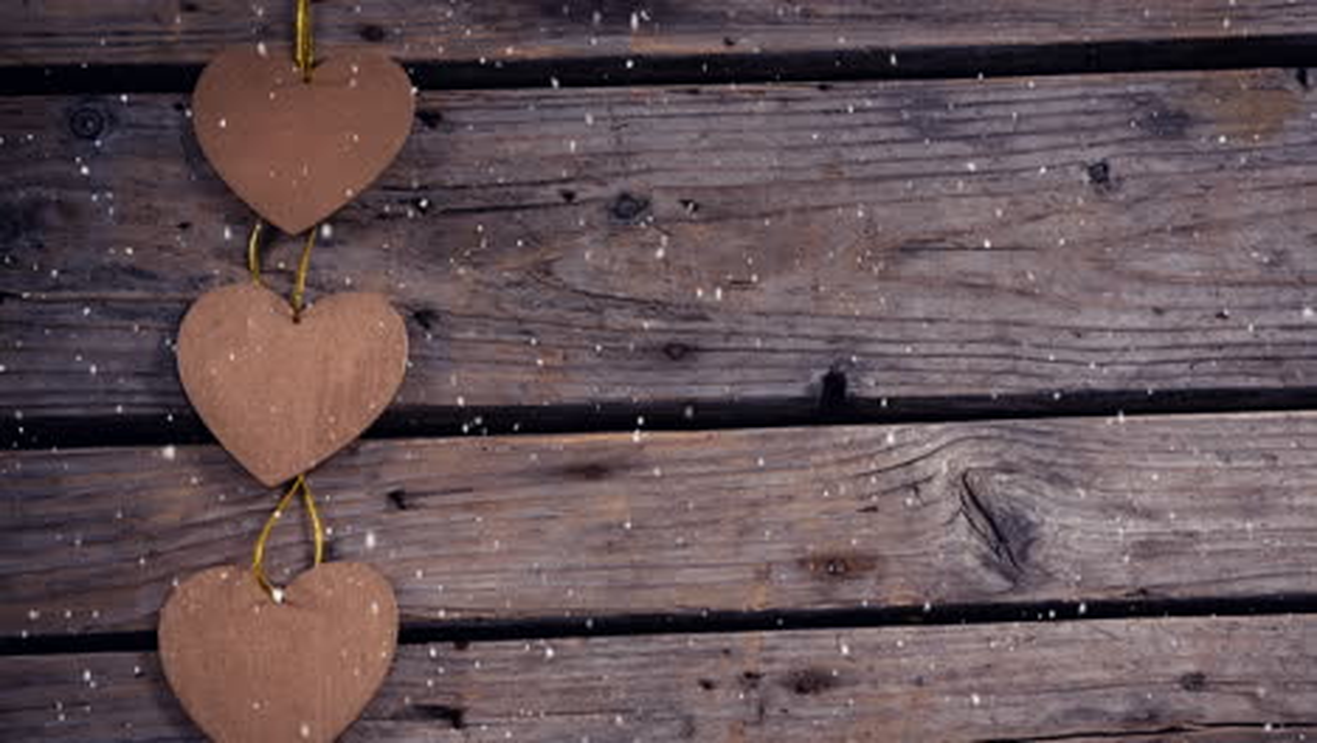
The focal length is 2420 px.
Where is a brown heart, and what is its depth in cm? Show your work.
Pixel: (288, 372)
Edge pixels: (181, 378), (406, 364)
Size in the image = √((406 - 181)² + (378 - 364)²) = 225 px
Physical size ≈ 7.9 cm
Depth = focal length × physical size / size in the image = 2420 × 7.9 / 225 = 85.0 cm
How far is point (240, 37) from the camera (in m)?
0.862
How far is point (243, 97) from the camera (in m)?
0.851
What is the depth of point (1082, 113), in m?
0.877
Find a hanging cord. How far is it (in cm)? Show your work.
Pixel: (268, 527)
Edge pixels: (263, 586), (305, 477)
Size in the image = √((305 - 263)² + (586 - 477)²) = 117 px
Physical size ≈ 4.1 cm
Depth = focal length × physical size / size in the image = 2420 × 4.1 / 117 = 84.8 cm
